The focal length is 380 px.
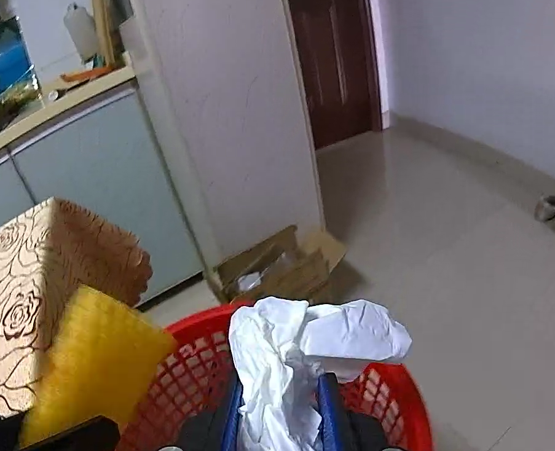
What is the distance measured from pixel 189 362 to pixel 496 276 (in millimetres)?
1127

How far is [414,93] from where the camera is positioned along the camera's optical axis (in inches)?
75.62

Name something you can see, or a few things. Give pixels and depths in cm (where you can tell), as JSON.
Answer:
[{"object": "crumpled white paper", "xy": [285, 383], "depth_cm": 9.7}, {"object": "net", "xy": [101, 364]}]

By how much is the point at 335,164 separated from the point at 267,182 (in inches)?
39.73

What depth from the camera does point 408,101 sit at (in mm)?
1983

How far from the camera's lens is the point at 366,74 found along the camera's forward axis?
1989 mm

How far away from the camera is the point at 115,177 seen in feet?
3.239

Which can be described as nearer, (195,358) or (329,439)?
(329,439)

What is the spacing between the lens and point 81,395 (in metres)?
0.119

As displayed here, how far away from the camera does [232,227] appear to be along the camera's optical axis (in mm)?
941

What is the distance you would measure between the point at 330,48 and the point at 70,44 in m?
1.247

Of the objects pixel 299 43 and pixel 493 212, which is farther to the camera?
pixel 299 43

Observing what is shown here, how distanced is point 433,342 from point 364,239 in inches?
19.54

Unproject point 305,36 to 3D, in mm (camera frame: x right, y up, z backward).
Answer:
(135, 962, -1739)

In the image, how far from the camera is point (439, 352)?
0.897m

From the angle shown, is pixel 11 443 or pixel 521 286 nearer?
pixel 11 443

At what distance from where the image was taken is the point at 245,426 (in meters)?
0.092

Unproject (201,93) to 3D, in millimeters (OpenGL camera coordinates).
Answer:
(-156, 281, -754)
